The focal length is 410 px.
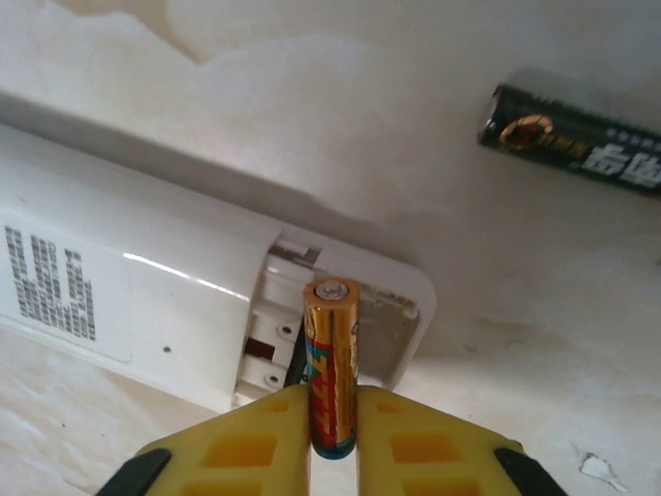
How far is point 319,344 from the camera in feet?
0.243

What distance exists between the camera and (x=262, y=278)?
8.2 centimetres

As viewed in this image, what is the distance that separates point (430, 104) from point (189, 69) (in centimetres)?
4.8

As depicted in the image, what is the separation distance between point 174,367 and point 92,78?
2.61 inches

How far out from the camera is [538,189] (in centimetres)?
7.7

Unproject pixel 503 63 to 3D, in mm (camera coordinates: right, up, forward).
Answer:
(29, 32, 69)

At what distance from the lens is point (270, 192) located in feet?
0.292

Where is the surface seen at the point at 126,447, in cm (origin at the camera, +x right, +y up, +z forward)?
(-7.5, -7.2, 14.8)

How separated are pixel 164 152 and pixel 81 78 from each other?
2.3cm

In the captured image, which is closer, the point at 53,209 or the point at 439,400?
the point at 53,209

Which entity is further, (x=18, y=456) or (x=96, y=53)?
(x=18, y=456)

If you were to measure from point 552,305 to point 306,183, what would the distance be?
5.9cm

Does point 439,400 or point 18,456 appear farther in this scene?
point 18,456

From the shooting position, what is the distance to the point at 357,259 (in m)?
0.085

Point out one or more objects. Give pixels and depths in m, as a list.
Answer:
- copper-gold cylindrical battery (331, 362): 0.075 m
- dark battery (578, 140): 0.062 m

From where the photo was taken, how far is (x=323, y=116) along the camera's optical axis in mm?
79

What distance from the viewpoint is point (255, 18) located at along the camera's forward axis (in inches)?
2.90

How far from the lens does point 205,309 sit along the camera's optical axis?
0.085 meters
